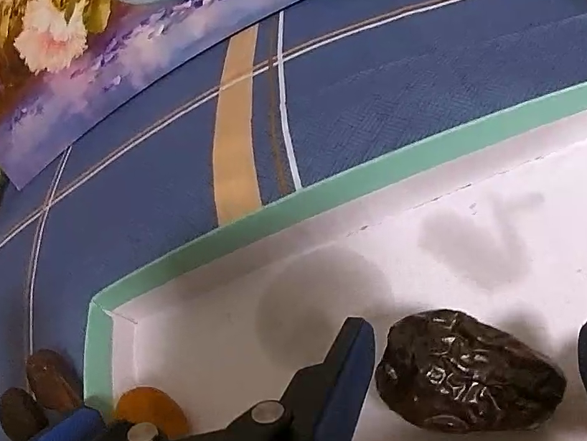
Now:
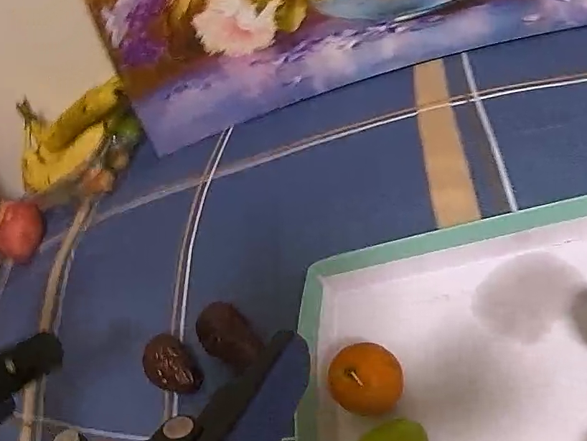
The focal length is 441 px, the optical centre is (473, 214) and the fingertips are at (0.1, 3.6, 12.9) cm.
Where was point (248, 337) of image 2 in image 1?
[63, 386]
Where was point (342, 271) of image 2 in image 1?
[127, 299]
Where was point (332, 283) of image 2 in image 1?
[122, 314]
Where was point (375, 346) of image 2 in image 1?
[149, 391]
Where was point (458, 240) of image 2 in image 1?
[231, 244]
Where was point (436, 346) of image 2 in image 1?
[221, 381]
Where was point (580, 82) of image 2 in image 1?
[404, 18]
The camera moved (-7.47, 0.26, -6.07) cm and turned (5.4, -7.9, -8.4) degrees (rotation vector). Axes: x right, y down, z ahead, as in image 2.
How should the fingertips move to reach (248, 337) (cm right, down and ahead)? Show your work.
Same point in image 1: (63, 386)
Lens distortion: too large to triangulate
Estimated depth ≈ 22.2 cm
Right of the camera ≈ -12.9 cm
Down from the camera ≈ 7.0 cm
From the fingertips = (right, down, depth) − fingertips = (-12.9, 7.0, 22.2) − (0.1, 3.6, 12.9) = (-13.0, 3.4, 9.3) cm
Is that point where the fingertips would close? no
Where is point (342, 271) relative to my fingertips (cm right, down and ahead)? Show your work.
Same point in image 1: (127, 299)
Lens distortion: too large to triangulate
Estimated depth ≈ 23.5 cm
Right of the camera ≈ -7.2 cm
Down from the camera ≈ 3.1 cm
From the fingertips = (right, down, depth) − fingertips = (-7.2, 3.1, 23.5) − (0.1, 3.6, 12.9) = (-7.3, -0.5, 10.6) cm
Is that point where the fingertips would close? no
